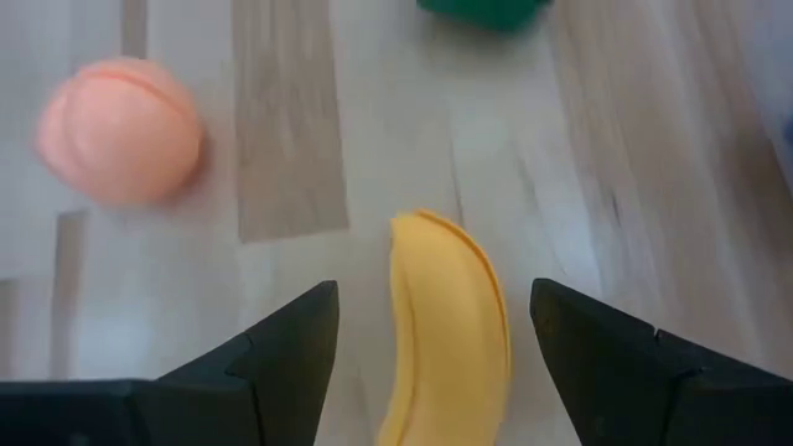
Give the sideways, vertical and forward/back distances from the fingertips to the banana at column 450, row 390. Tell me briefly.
It's 0.4cm right, 2.8cm down and 0.6cm back.

